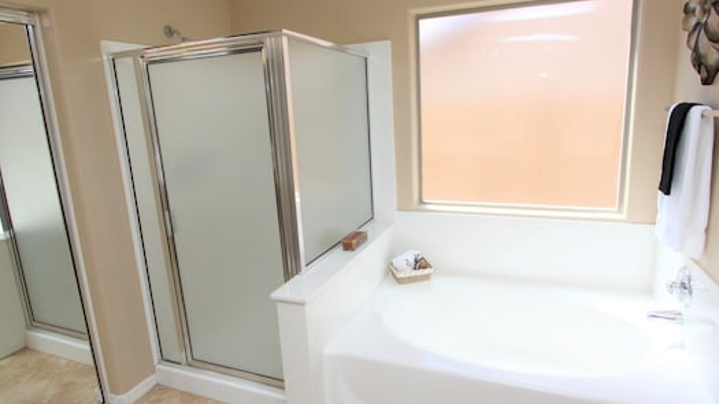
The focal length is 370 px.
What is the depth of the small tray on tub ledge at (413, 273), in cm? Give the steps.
Edges: (388, 267), (432, 273)
Physical span ≈ 28.1 cm
Span in the image = √((432 − 388)² + (273 − 267)²) = 44 px
Depth = focal length × physical span / span in the image = 370 × 28.1 / 44 = 236.3 cm
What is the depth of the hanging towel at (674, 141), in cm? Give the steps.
Edges: (686, 102), (658, 190)
Physical span ≈ 39.2 cm
Span in the image = √((686 − 658)² + (190 − 102)²) = 92 px
Depth = focal length × physical span / span in the image = 370 × 39.2 / 92 = 157.7 cm
